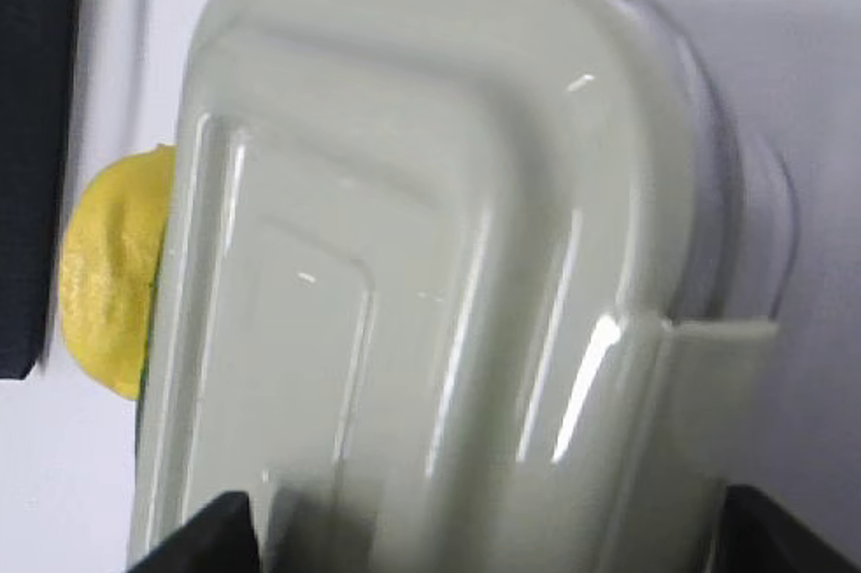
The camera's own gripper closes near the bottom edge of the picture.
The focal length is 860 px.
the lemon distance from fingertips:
13 cm.
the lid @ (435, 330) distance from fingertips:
5 cm.
